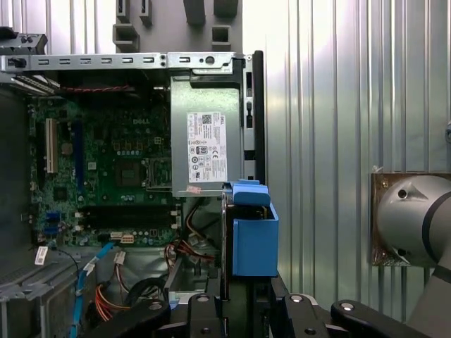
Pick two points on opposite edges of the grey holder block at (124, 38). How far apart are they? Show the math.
Actual span ~ 4.1 cm
Edge pixels: (113, 38), (139, 38)
Span in the image = 139 - 113 = 26 px
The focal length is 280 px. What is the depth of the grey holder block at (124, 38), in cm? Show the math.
Depth = focal length * actual span / span in the image = 280 * 4.1 / 26 = 44.2 cm
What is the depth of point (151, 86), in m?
0.383
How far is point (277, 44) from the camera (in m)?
0.464
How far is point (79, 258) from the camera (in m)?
0.447
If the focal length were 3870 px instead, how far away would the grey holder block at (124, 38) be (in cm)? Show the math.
Depth = focal length * actual span / span in the image = 3870 * 4.1 / 26 = 610.3 cm
